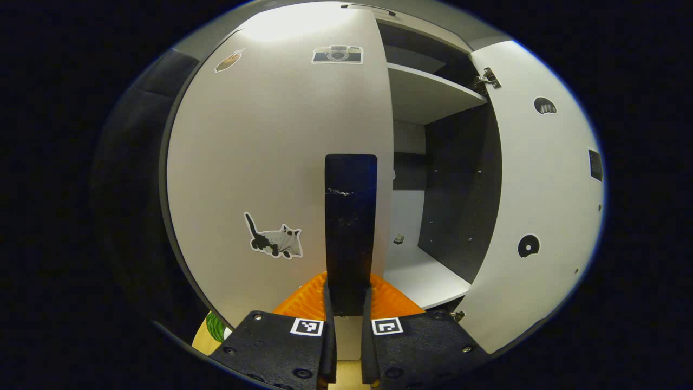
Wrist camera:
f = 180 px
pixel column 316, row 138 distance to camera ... 130 mm.
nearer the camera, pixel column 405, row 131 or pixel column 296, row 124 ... Pixel column 296, row 124.
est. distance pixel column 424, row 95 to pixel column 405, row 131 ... 186 mm.
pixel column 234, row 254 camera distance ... 141 mm.
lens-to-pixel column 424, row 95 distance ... 256 mm.
